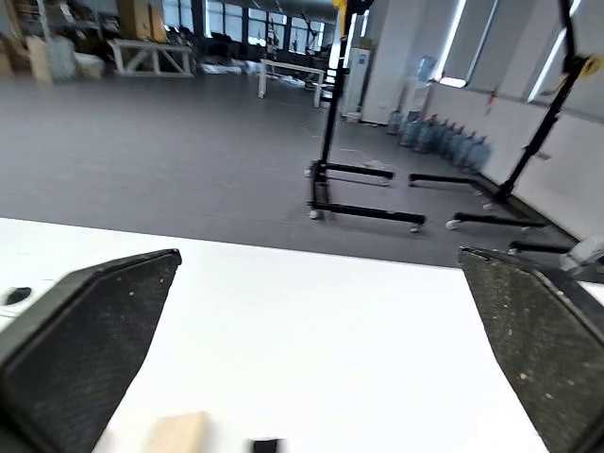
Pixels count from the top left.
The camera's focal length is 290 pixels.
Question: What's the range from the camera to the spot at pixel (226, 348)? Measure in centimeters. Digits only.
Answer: 28.6

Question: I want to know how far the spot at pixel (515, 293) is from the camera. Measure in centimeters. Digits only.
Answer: 7.1

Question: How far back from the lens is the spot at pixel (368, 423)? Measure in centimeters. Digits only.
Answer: 25.3

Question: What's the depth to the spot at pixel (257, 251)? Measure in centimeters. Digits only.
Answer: 42.2

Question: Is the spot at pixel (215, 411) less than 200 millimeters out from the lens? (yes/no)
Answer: no

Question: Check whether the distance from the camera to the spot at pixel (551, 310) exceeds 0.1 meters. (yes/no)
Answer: no

